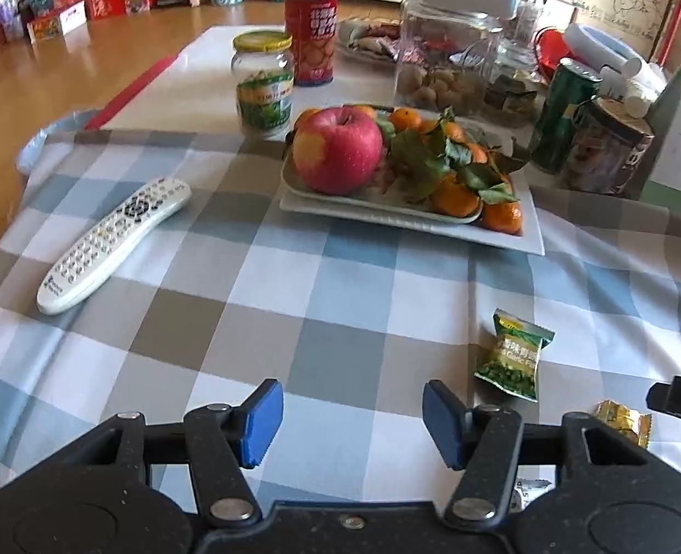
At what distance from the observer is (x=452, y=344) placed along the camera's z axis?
0.300 metres

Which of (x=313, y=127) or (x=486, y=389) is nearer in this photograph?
(x=486, y=389)

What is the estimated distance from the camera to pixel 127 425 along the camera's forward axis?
0.082 m

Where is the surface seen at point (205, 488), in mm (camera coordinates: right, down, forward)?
(-24, 37, 63)

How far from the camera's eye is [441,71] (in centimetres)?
48.0

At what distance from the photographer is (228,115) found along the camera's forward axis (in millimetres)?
491

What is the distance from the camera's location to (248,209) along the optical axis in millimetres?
380

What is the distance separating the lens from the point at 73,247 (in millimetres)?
305

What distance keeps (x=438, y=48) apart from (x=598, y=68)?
0.214 m

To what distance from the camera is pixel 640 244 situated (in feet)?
1.214

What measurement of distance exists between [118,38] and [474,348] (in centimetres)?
233.9

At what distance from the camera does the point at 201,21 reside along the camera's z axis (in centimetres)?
173.0

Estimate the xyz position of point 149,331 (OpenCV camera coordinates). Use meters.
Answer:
(-0.149, 0.041, 0.293)

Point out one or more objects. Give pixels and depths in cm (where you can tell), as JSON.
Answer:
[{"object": "small white wrapper", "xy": [532, 487], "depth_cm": 22.5}, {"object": "white plate", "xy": [406, 221], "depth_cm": 35.0}, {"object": "white remote", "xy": [115, 245], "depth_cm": 31.3}, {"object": "green snack packet", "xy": [513, 355], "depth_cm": 27.3}, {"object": "gold wrapped candy", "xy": [623, 421]}]

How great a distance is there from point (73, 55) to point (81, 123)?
1723mm

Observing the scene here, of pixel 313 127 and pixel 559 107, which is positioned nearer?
pixel 313 127

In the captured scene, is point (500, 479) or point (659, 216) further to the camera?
point (659, 216)

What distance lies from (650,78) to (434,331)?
0.416 m
